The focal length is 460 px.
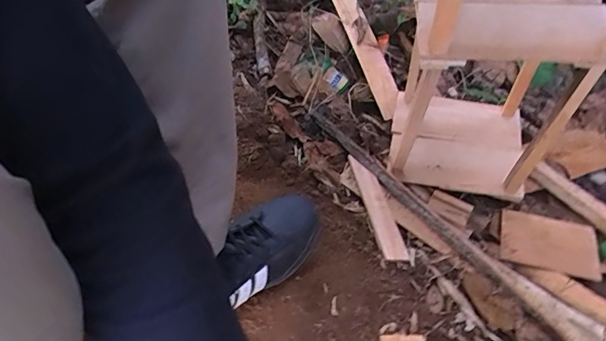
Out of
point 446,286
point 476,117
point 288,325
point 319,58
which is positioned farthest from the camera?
point 319,58

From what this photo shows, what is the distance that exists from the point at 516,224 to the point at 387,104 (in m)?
0.334

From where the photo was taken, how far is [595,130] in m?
0.929

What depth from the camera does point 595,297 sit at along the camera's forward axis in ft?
2.308

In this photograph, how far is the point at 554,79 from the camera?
0.960 meters

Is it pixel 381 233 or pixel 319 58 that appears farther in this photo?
pixel 319 58

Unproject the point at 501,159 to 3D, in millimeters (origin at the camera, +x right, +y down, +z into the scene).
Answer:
(360, -20, 825)

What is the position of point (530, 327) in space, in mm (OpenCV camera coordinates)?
(325, 225, 653)

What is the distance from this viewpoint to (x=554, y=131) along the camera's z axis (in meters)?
0.685

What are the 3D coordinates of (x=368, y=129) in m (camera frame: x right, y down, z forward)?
(0.128, -0.081, 0.888)

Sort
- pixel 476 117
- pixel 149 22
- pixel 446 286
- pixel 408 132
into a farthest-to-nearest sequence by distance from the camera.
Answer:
pixel 476 117 > pixel 408 132 > pixel 446 286 > pixel 149 22

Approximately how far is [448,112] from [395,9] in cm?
42.0

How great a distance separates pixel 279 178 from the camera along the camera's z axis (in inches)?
29.68

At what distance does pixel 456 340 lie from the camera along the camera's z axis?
0.616 metres

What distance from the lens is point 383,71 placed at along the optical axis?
3.138ft

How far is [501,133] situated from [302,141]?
377 mm

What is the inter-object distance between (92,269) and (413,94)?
81.0 cm

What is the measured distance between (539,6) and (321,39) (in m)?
0.525

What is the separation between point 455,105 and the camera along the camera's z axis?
2.912 feet

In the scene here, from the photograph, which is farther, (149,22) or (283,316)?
(283,316)

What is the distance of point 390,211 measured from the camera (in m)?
0.777

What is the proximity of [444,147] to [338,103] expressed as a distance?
0.233 metres

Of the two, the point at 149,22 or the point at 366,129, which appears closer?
the point at 149,22
